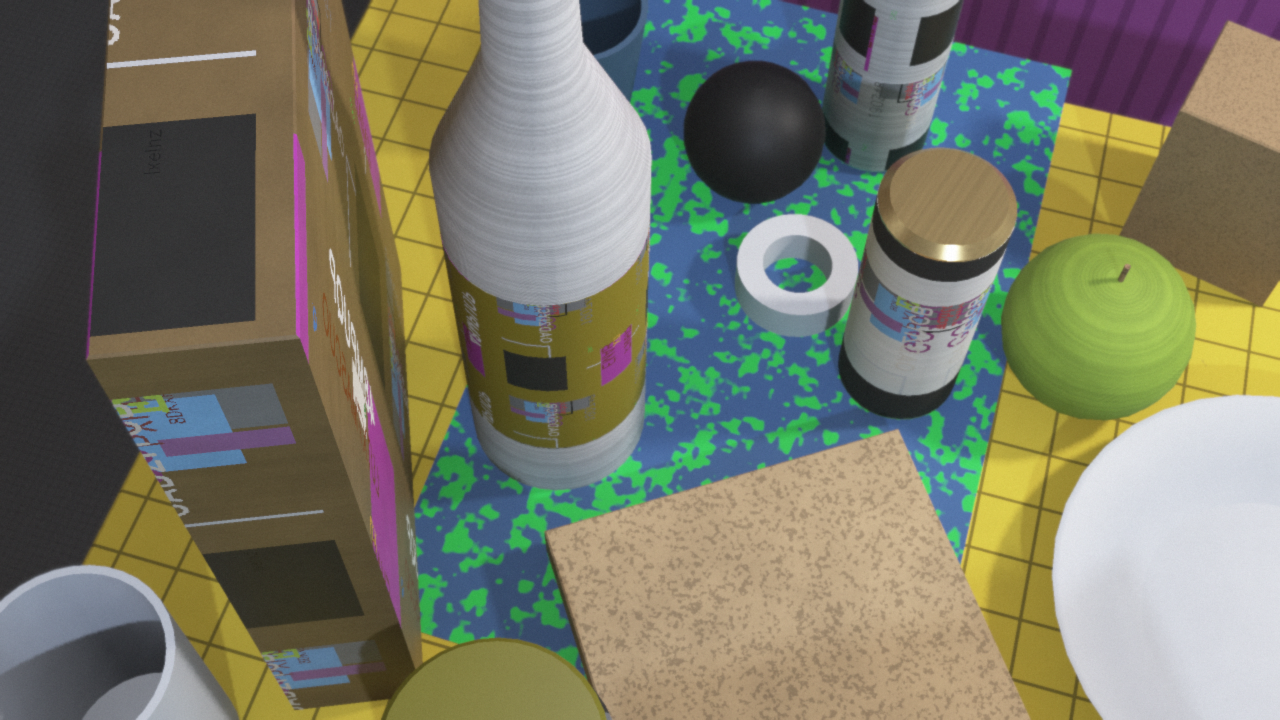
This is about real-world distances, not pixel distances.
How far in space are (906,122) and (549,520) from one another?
0.250m

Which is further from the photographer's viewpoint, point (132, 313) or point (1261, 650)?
point (1261, 650)

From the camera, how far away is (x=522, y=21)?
0.451 m

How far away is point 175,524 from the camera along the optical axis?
0.662m

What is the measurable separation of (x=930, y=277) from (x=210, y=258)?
0.961ft

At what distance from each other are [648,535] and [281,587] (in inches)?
6.88

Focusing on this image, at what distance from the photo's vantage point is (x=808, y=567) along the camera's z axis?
2.074 ft

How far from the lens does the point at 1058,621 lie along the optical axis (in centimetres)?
61.8

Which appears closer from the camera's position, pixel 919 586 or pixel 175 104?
pixel 175 104

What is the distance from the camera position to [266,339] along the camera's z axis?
1.255 feet

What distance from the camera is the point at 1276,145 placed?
2.118 ft

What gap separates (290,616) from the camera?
536 millimetres

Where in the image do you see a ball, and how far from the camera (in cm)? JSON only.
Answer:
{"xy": [754, 132], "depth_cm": 69.6}

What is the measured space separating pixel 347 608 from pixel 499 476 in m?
0.148

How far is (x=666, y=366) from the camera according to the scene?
703 millimetres

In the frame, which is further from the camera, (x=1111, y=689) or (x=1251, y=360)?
(x=1251, y=360)

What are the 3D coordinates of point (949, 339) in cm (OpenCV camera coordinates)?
(12.6, -0.8, 62.9)

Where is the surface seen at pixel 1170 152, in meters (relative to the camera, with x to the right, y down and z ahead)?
(0.231, -0.091, 0.677)
